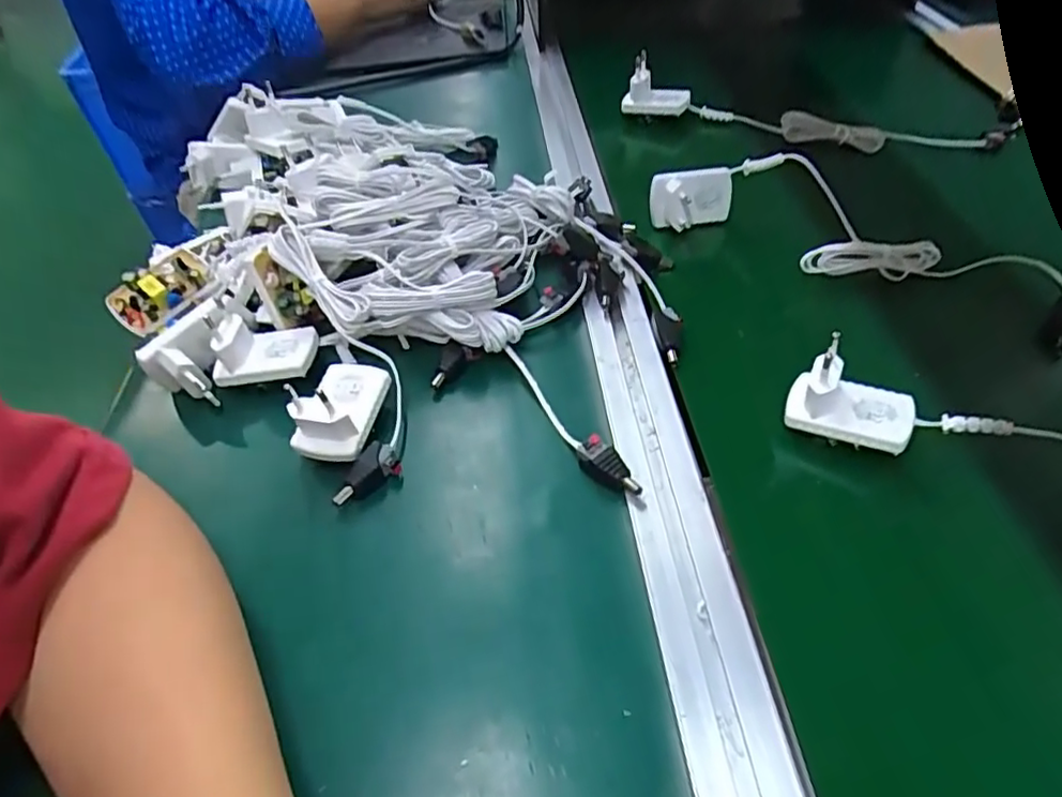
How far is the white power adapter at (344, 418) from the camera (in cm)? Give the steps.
Edges: (283, 387), (390, 386)
True size ≈ 5.9 cm
Size in pixels = √((390 - 283)² + (387 - 386)²) = 107 px
Focal length ≈ 650 px
Distance = focal length · true size / size in pixels = 650 · 5.9 / 107 = 35.8 cm
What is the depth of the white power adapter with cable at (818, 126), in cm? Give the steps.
Edges: (629, 82), (1001, 146)
True size ≈ 33.8 cm
Size in pixels = √((1001 - 629)² + (146 - 82)²) = 377 px
Distance = focal length · true size / size in pixels = 650 · 33.8 / 377 = 58.3 cm
